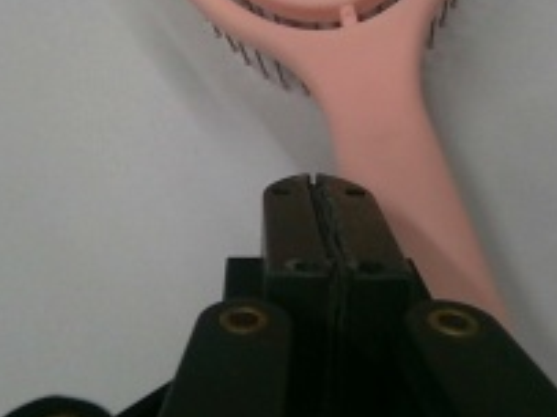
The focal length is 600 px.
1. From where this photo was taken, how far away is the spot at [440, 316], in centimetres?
7.1 centimetres
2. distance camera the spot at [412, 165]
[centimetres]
11.2 centimetres
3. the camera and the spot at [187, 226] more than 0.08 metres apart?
yes
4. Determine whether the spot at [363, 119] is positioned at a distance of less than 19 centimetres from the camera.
yes
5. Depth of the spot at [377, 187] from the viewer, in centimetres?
10.5 centimetres
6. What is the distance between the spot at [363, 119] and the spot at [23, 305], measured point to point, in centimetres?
9.1 centimetres
